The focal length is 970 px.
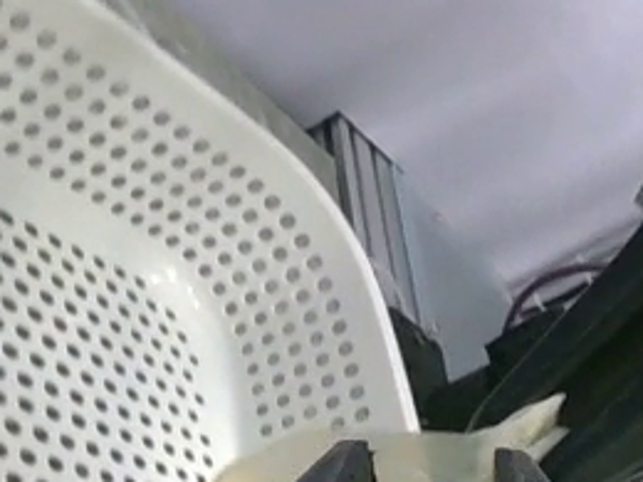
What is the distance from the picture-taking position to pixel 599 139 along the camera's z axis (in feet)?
2.773

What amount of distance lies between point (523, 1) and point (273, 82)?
19.9cm

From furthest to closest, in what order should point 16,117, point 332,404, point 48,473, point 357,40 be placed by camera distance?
1. point 357,40
2. point 332,404
3. point 16,117
4. point 48,473

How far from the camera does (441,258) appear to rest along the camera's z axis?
0.840m

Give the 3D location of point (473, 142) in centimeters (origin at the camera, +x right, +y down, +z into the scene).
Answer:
(13.1, -8.4, 83.6)

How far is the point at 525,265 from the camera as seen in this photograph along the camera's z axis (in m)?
0.961

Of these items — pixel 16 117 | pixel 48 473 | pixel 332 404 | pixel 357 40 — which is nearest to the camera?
pixel 48 473

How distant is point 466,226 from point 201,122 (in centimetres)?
51.4

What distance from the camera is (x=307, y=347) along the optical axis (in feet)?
1.546

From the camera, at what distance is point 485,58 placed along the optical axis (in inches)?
30.43

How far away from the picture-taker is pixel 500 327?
2.911 ft

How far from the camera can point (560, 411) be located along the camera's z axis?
157 millimetres

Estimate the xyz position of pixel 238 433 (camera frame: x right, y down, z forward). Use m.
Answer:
(-0.039, 0.092, 0.463)

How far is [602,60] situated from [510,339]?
0.270 meters

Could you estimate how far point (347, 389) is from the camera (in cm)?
45.4

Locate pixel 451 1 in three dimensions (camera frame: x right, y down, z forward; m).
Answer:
(0.098, -0.176, 0.732)

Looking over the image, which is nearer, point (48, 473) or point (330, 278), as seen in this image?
point (48, 473)

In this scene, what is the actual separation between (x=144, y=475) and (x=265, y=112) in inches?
14.13

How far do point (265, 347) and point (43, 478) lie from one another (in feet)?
0.477

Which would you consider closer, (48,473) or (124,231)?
(48,473)

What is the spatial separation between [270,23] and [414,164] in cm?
18.7

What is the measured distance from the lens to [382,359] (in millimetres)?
452
